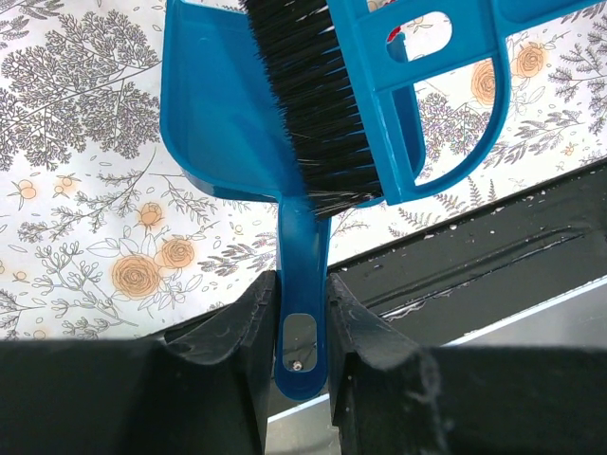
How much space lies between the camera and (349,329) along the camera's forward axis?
8.6cm

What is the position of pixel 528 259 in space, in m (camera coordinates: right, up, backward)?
(0.230, -0.029, -0.377)

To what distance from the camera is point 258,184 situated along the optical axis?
146 mm

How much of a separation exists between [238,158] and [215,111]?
2.7cm

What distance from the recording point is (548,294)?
0.391 meters

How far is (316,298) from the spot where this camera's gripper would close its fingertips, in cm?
1.2

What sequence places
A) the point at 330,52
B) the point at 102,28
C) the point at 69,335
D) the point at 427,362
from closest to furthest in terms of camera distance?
the point at 427,362 < the point at 330,52 < the point at 102,28 < the point at 69,335

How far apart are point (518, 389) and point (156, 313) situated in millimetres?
338

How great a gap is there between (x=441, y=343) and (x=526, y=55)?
0.287m

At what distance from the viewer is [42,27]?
0.265m

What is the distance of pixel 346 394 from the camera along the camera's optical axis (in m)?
0.067

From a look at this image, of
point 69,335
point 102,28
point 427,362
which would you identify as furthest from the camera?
point 69,335

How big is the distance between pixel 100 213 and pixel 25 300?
0.323ft

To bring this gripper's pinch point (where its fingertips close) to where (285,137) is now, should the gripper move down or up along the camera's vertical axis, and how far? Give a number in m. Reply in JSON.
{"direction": "up", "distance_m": 0.060}

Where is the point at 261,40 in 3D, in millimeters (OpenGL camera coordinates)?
(-16, 70, -136)

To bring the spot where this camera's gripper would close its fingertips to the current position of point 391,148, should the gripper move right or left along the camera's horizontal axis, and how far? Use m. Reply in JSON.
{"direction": "right", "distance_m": 0.033}

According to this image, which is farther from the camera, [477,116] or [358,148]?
[477,116]

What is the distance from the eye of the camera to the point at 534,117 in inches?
13.60

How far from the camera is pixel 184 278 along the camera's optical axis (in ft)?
1.066

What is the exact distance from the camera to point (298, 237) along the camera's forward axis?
138 millimetres

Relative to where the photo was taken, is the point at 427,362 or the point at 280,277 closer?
the point at 427,362

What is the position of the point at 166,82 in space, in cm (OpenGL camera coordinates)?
(-5.4, 5.8, -14.5)

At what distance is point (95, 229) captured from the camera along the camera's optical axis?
30.3cm

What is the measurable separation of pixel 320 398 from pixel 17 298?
0.948ft

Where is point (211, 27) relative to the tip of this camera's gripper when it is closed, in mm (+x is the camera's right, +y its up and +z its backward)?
(-45, 121, -33)

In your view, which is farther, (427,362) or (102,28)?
(102,28)

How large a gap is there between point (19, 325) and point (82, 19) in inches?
9.94
